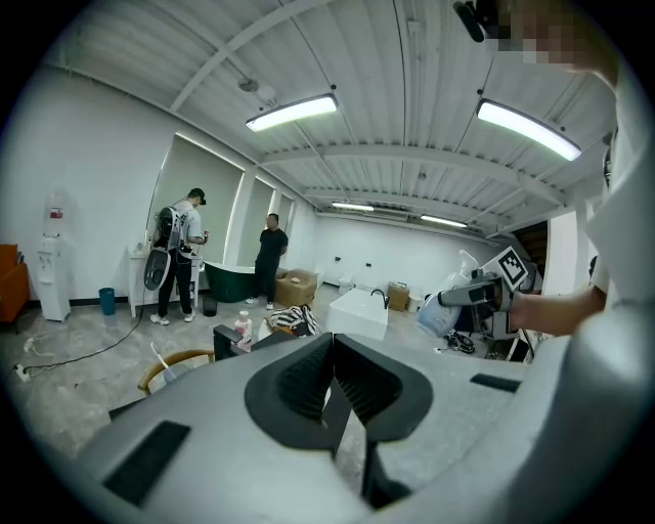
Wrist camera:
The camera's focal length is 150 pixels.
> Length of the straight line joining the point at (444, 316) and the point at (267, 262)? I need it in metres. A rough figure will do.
The distance is about 2.5 m.
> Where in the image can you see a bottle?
(448, 311)
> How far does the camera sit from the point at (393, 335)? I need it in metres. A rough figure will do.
It's 2.5 m away.
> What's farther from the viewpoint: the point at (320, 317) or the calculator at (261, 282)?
I can't find the calculator in this picture.
